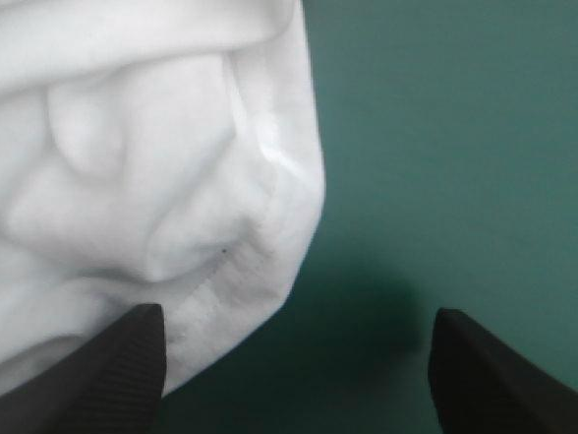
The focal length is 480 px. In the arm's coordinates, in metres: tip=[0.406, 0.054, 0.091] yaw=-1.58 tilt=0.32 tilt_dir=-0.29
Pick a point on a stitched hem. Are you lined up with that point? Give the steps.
Stitched hem: pixel (245, 256)
Where the gripper would land: (295, 330)
Gap right in the image ≈ -0.014 m
Gap up in the image ≈ 0.022 m
Image right, in the arm's axes = (cos(yaw), sin(yaw)) = (cos(-1.58), sin(-1.58)) = (-0.009, -1.000)
Image up, in the arm's axes = (-sin(yaw), cos(yaw)) = (1.000, -0.009)
Move = gap right * image right + gap up * image up = -0.014 * (-0.009, -1.000) + 0.022 * (1.000, -0.009) = (0.022, 0.014) m
Goal = tip + move = (0.406, 0.054) + (0.022, 0.014) = (0.428, 0.068) m
Distance to move = sqrt(0.022^2 + 0.014^2) = 0.026 m
Lined up (within 0.02 m)? 0.026 >= 0.02, so no
